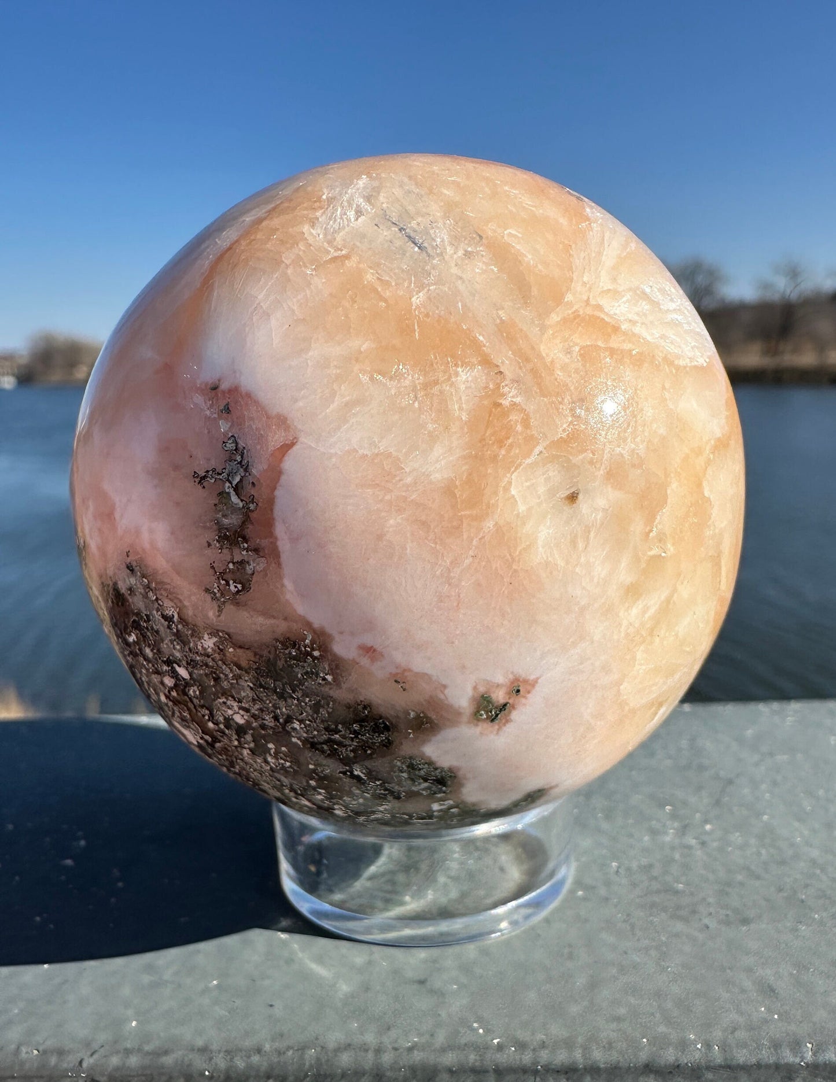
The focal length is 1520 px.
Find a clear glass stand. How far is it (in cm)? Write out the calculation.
Location: (424, 874)
Opposite edges: (282, 879), (570, 872)
Span in pixels = √((570 - 282)² + (879 - 872)²) = 288 px
Real span ≈ 3.4 cm
Distance from the camera = focal length · real span / span in pixels = 1520 · 3.4 / 288 = 17.9 cm
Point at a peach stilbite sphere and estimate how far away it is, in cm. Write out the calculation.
Location: (408, 490)
Opposite edges: (273, 187), (549, 793)
Span in pixels = √((549 - 273)² + (793 - 187)²) = 666 px
Real span ≈ 6.6 cm
Distance from the camera = focal length · real span / span in pixels = 1520 · 6.6 / 666 = 15.1 cm
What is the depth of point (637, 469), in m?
0.15
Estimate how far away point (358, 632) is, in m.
0.15
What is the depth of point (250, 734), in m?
0.16
